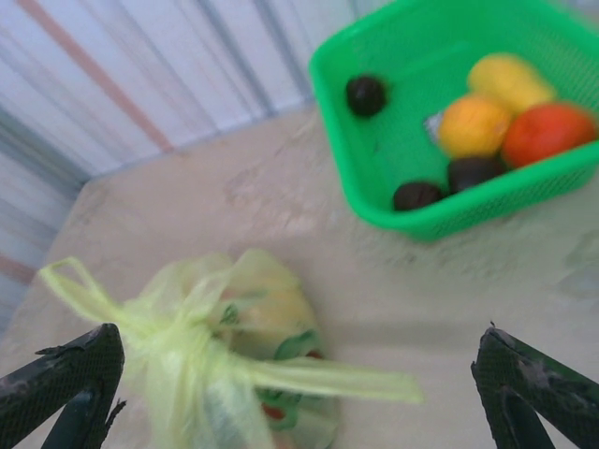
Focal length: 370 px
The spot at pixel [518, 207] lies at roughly 36 cm from the camera.
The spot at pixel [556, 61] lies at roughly 38 cm from the camera.
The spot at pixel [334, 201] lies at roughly 49 cm from the camera.
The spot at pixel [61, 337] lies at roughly 60 cm from the camera.
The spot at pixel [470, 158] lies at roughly 37 cm from the camera.
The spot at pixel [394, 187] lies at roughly 46 cm from the camera.
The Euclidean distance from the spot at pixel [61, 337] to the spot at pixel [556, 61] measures 78 cm.
